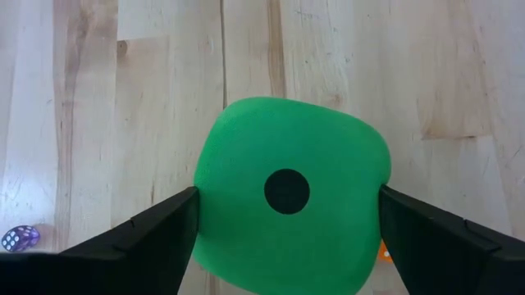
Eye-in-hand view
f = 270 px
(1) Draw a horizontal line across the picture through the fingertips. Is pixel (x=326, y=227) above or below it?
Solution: below
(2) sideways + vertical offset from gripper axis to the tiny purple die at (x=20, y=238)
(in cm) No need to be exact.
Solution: 18 centimetres to the left; 6 centimetres down
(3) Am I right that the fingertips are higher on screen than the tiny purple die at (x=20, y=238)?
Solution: yes
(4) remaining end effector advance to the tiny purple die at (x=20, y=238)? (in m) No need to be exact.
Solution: 0.05 metres
